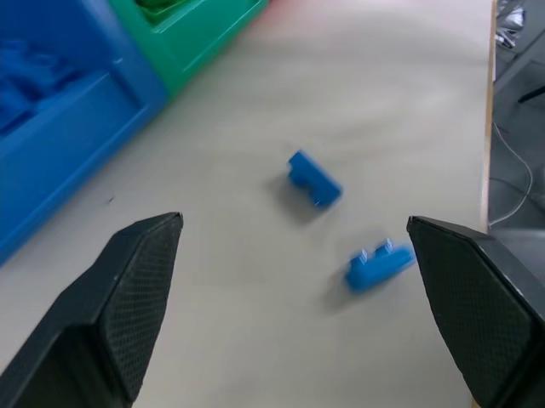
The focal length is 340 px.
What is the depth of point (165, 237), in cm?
8.7
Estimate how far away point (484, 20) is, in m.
0.339
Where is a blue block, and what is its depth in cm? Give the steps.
Pixel: (307, 176)
Endpoints: (290, 158), (333, 201)
Size in pixels = sqrt((333 - 290)**2 + (201 - 158)**2) = 61 px
Real size ~ 3.2 cm
Depth = focal length * real size / size in pixels = 340 * 3.2 / 61 = 17.8 cm
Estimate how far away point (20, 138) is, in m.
0.121
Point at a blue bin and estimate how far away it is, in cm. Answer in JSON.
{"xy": [80, 89], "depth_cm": 13.9}
